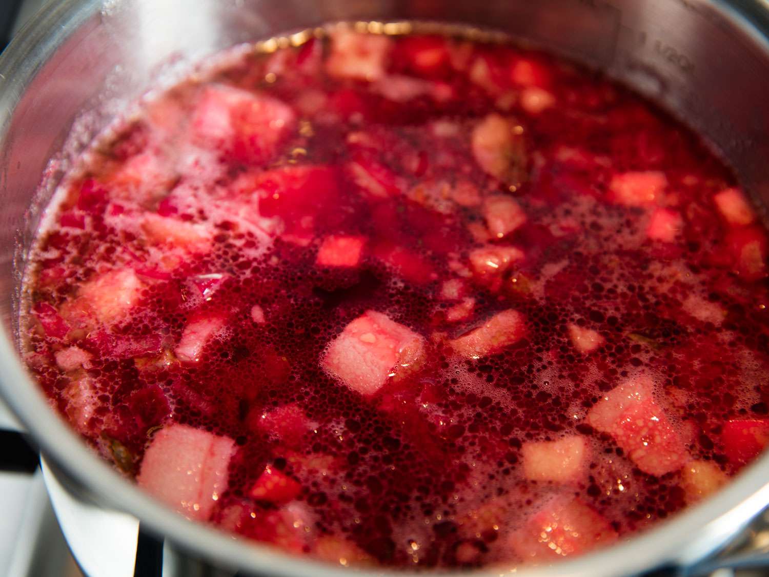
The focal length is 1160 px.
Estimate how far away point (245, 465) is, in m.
0.310
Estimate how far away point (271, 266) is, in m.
0.354
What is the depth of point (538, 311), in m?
0.347
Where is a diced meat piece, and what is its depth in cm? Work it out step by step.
Position in the image: (561, 532)
Endpoints: (510, 542), (608, 521)
Size in pixels = √((608 − 510)² + (542 − 521)²) = 100 px
True size ≈ 2.6 cm
Distance = focal length × true size ÷ size in pixels = 1160 × 2.6 ÷ 100 = 30.2 cm
